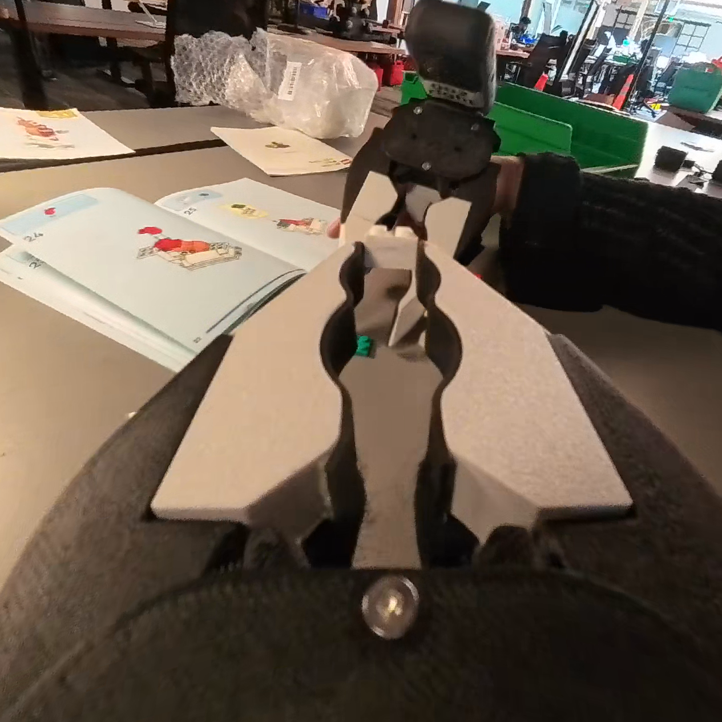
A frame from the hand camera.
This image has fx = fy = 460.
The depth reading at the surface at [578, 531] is 2.5 inches.
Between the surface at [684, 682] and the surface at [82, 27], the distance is 95.8 inches.
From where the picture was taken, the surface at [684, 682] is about 1.9 inches away.
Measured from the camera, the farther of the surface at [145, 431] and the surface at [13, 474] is the surface at [13, 474].
